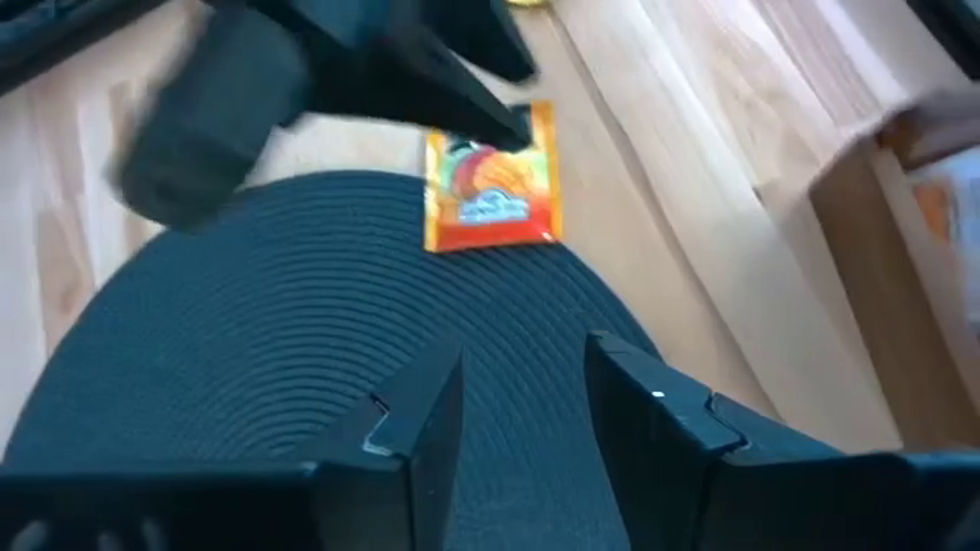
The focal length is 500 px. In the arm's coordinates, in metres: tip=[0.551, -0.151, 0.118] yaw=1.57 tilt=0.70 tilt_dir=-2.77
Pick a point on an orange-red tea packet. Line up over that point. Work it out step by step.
Orange-red tea packet: pixel (492, 189)
Spot straight below the gripper: (590, 387)
Error right in the image ≈ -0.040 m
Error up in the image ≈ 0.094 m
Image right, in the arm's axes = (cos(yaw), sin(yaw)) = (cos(1.57), sin(1.57)) = (0.001, 1.000)
Image up, in the arm's axes = (-sin(yaw), cos(yaw)) = (-1.000, 0.001)
Move = error right × image right + error up × image up = -0.040 × (0.001, 1.000) + 0.094 × (-1.000, 0.001) = (-0.094, -0.040) m
Target = tip + move = (0.551, -0.151) + (-0.094, -0.040) = (0.457, -0.191) m
Distance to move = √((-0.094)² + (-0.040)²) = 0.102 m
Lined up before moving (within 0.02 m)? 0.102 ≥ 0.02, so no
